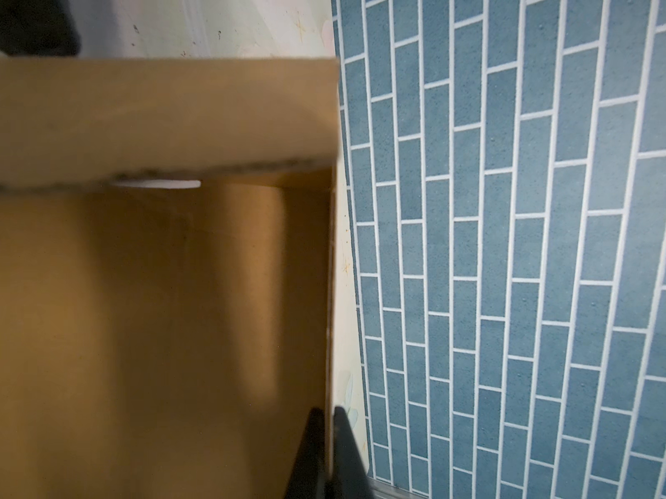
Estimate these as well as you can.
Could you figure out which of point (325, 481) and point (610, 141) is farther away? Point (610, 141)
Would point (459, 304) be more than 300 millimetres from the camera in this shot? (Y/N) Y
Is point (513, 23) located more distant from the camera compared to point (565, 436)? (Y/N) N
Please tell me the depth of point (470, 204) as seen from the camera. Approximately 448 millimetres
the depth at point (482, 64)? Approximately 408 millimetres
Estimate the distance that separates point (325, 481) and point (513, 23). Approximately 516 millimetres
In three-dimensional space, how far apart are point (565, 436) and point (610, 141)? Approximately 427 millimetres
